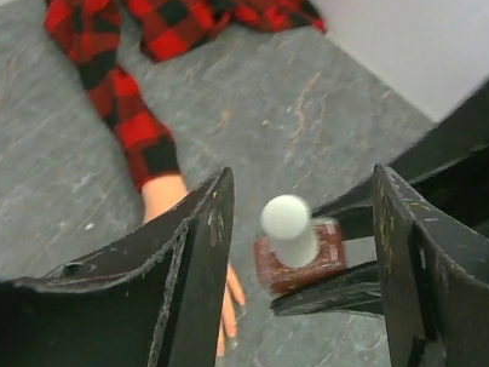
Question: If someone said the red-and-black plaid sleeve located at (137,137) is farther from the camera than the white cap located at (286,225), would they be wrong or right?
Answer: Right

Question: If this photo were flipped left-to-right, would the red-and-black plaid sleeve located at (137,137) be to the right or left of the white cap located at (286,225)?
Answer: Right

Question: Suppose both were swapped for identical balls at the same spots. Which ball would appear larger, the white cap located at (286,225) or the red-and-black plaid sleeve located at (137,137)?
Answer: The white cap

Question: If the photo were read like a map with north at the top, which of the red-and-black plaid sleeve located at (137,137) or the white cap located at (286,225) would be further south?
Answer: The white cap

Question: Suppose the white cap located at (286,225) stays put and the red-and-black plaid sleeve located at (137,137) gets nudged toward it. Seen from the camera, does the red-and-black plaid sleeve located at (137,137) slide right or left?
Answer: Right

